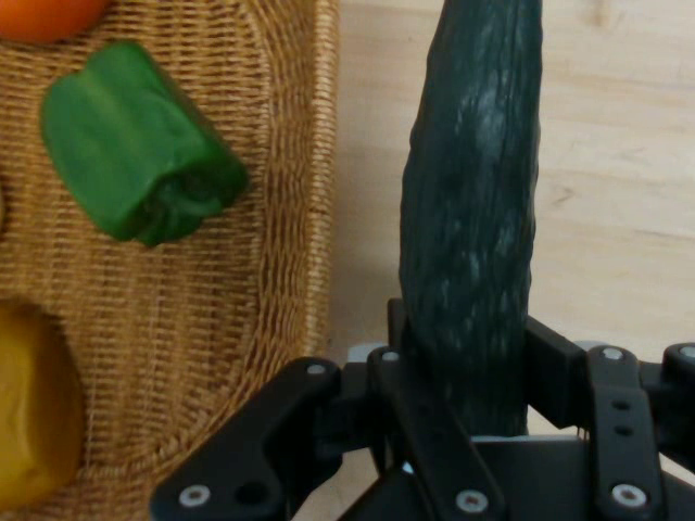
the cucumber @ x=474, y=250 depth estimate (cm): 15
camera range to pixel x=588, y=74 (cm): 32
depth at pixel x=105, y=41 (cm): 35
